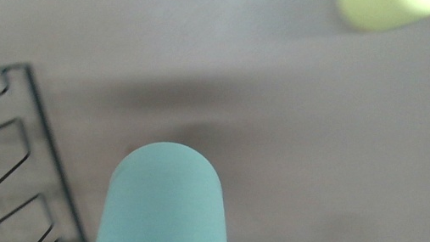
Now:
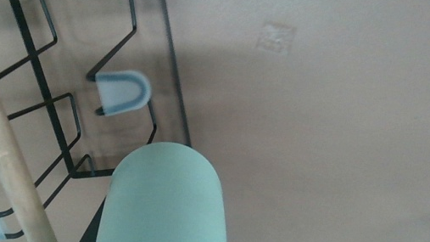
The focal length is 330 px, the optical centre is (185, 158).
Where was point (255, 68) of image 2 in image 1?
hidden
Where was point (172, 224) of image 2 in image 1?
moved
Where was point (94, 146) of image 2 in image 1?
[8, 238]
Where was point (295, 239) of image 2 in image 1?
out of view
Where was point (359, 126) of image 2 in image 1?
hidden
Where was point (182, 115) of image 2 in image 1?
[74, 214]
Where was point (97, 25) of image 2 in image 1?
[1, 151]
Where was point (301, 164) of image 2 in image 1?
out of view
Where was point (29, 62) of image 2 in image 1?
out of view
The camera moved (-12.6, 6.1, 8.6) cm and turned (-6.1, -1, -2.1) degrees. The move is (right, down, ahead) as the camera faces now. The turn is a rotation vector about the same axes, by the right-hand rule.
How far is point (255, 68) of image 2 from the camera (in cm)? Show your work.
Match in image 1: hidden, so can't triangulate
Depth by eye ~ 29.3 cm
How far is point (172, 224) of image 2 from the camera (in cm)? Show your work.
Match in image 1: it moved, so can't triangulate
Depth by eye ~ 14.2 cm
